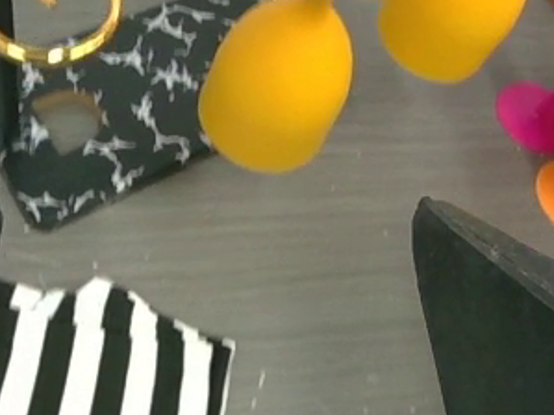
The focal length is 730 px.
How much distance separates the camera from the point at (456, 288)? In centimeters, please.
12.9 cm
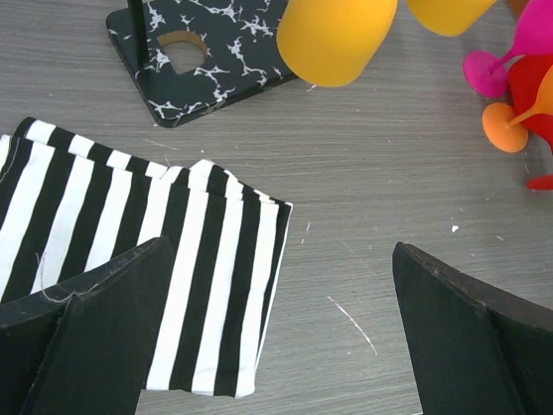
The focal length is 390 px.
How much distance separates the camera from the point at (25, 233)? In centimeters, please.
34.8 cm
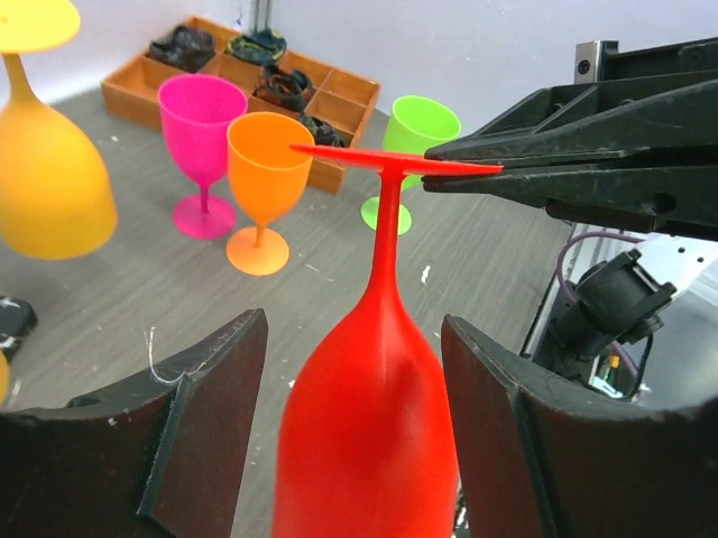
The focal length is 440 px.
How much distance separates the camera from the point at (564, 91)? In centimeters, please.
18.7 cm
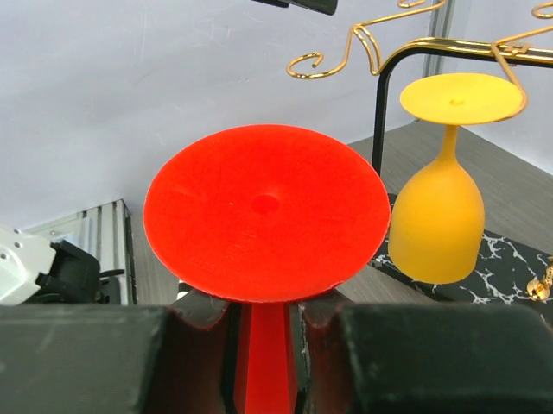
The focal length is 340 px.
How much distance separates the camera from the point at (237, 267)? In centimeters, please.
8.9 cm
